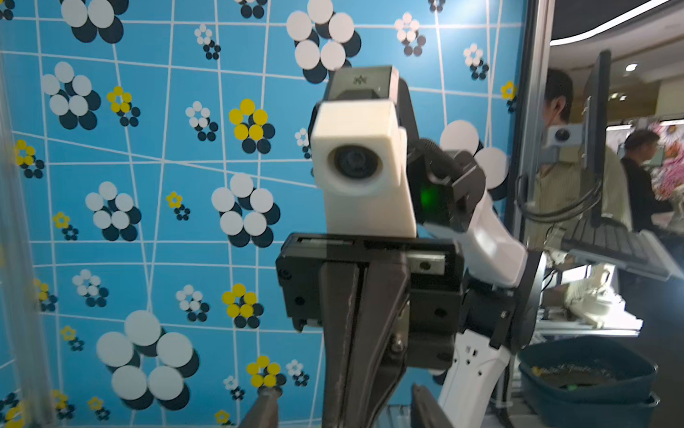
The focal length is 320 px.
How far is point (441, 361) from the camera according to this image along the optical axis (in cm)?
17.2

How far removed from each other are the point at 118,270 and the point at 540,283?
0.766 meters

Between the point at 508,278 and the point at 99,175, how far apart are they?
736 millimetres

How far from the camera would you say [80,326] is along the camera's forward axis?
68.2cm

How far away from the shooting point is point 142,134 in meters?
0.620

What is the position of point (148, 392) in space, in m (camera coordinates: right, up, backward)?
(-0.435, -0.377, -0.713)

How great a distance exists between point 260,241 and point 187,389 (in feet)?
1.212

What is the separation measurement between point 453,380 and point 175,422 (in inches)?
26.14

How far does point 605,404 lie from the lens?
649 millimetres

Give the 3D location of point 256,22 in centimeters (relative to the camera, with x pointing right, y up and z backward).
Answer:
(-15.7, 32.9, -59.2)

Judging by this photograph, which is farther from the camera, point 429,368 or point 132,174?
point 132,174

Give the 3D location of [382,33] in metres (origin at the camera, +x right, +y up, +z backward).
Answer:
(0.076, 0.317, -0.605)

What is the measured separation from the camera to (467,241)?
0.322 meters

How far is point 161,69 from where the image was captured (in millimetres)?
600

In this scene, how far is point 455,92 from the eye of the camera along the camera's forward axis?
631 millimetres

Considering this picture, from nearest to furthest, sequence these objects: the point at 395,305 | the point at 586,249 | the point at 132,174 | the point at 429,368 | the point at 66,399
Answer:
the point at 395,305, the point at 429,368, the point at 586,249, the point at 132,174, the point at 66,399

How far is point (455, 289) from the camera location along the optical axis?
6.54 inches

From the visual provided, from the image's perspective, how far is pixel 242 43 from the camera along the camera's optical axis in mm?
598

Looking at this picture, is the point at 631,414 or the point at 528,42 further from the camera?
the point at 631,414

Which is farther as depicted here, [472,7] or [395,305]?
[472,7]

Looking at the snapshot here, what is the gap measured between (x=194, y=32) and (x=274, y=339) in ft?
1.956

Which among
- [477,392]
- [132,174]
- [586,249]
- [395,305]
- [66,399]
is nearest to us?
[395,305]

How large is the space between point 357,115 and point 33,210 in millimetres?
806
